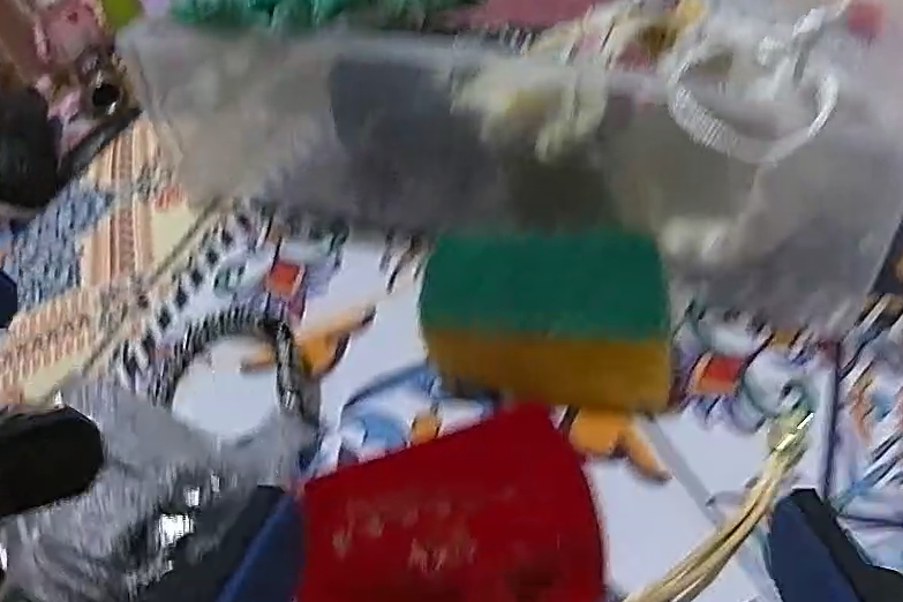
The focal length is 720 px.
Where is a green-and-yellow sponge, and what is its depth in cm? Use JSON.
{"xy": [549, 317], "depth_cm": 17.2}
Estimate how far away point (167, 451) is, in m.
0.161
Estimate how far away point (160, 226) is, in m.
0.259
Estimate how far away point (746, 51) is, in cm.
15.9
